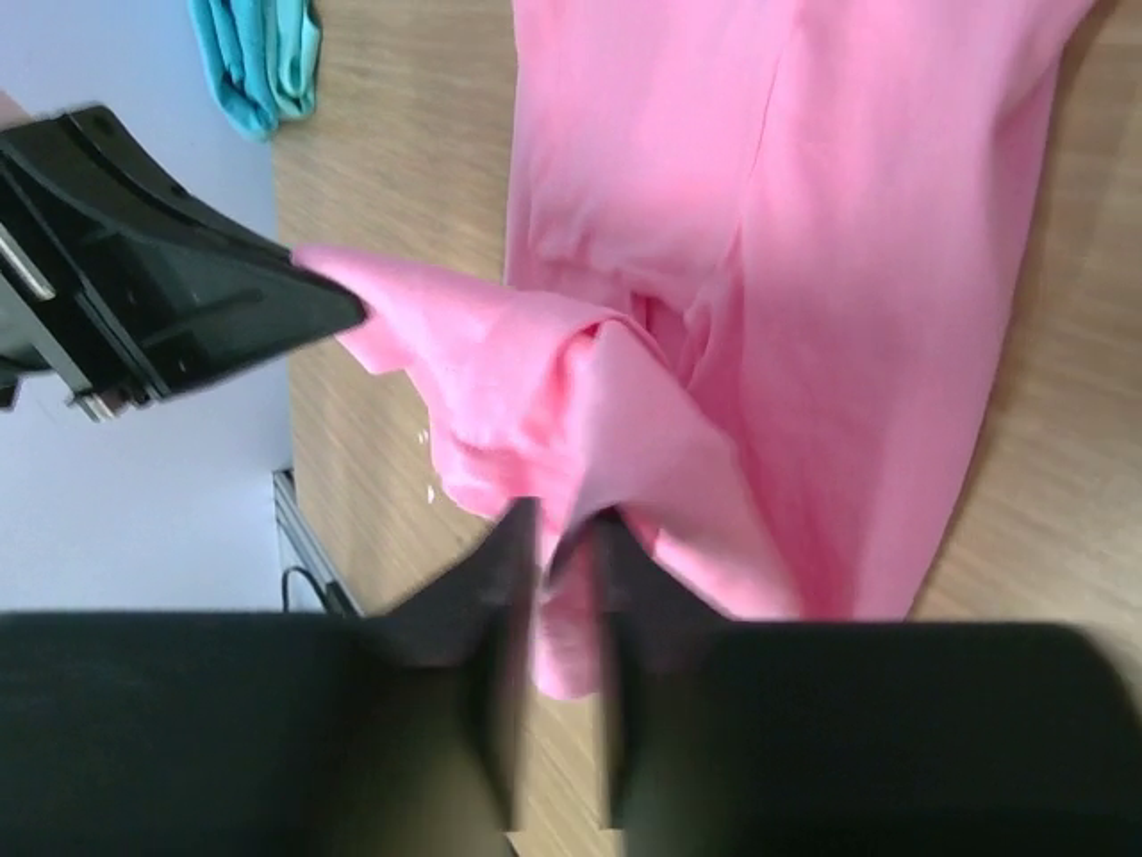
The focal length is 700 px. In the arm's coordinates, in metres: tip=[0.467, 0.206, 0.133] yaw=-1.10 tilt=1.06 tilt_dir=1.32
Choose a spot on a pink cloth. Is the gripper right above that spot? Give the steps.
Pink cloth: at (771, 200)
Spot straight below the gripper: (845, 435)
Error right in the image ≈ -0.029 m
Error up in the image ≈ 0.069 m
Image right, in the arm's axes = (cos(yaw), sin(yaw)) = (cos(-1.10), sin(-1.10)) = (0.454, -0.891)
Image up, in the arm's axes = (-sin(yaw), cos(yaw)) = (0.891, 0.454)
Move = error right * image right + error up * image up = -0.029 * (0.454, -0.891) + 0.069 * (0.891, 0.454) = (0.048, 0.057) m
Goal = tip + move = (0.467, 0.206) + (0.048, 0.057) = (0.515, 0.263) m
Length of the move = sqrt(0.048^2 + 0.057^2) = 0.075 m
Lined up (within 0.02 m)? 0.075 >= 0.02, so no
